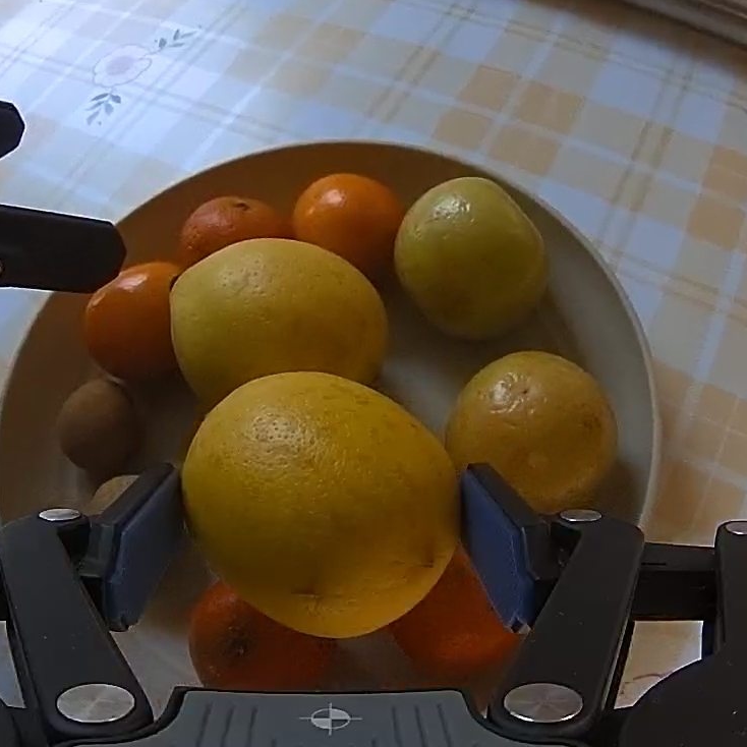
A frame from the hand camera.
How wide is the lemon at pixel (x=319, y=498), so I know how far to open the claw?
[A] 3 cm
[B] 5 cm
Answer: B
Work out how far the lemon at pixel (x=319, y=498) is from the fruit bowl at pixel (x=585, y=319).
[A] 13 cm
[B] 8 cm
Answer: A
